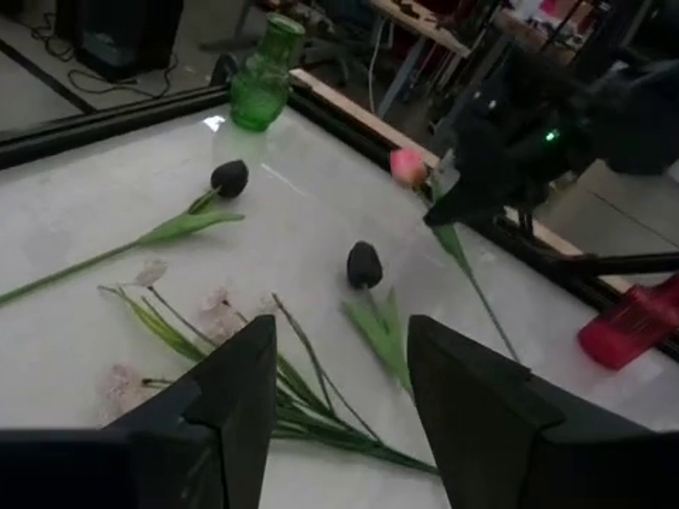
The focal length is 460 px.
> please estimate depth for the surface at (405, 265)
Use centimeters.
Estimated at 53.1 cm.
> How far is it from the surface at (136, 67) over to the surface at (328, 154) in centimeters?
Around 214.3 cm, point to point.
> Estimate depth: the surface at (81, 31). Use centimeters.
Maybe 214.1 cm.
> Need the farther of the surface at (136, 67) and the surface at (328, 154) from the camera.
The surface at (136, 67) is further.
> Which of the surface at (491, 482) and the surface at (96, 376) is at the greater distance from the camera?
The surface at (96, 376), I'd say.
